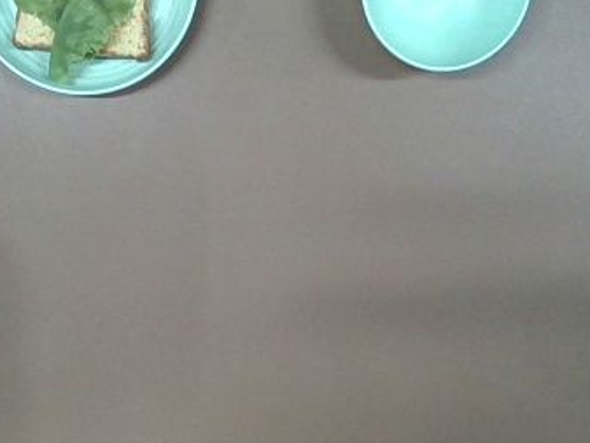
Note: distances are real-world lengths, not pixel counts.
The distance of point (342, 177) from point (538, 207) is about 0.183 m.
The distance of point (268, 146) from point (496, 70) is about 0.211 m.
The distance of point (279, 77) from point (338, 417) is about 0.327 m.
